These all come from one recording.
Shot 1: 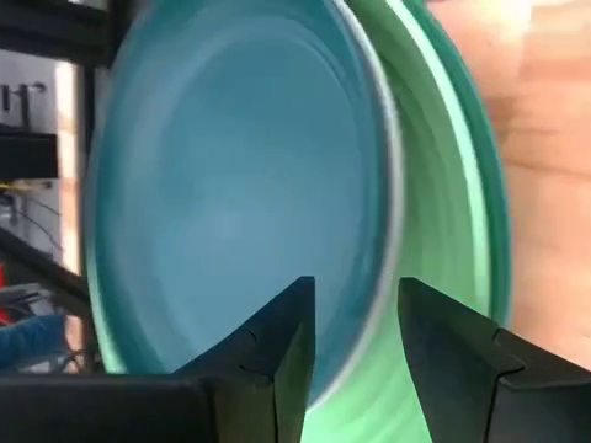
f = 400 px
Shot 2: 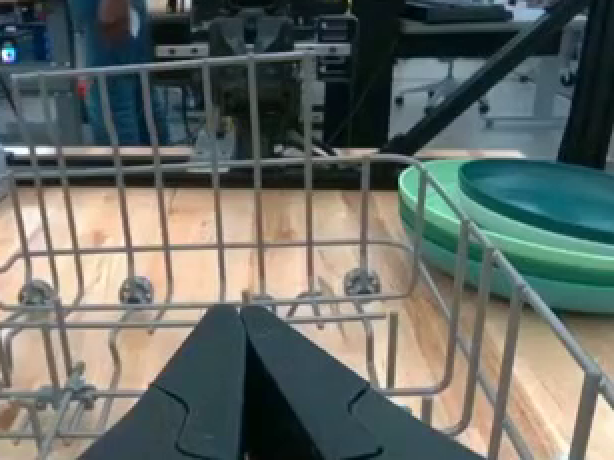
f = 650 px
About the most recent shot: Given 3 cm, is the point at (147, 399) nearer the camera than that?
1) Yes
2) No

2

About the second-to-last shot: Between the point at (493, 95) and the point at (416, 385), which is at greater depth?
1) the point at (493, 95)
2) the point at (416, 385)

1

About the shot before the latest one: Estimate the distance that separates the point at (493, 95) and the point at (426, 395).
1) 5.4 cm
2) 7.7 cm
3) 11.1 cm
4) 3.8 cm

3

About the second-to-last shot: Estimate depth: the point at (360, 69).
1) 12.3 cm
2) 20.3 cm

1

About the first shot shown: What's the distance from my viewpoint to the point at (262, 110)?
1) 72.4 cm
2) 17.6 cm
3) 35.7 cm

2

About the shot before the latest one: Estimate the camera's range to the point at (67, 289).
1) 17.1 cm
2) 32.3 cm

2

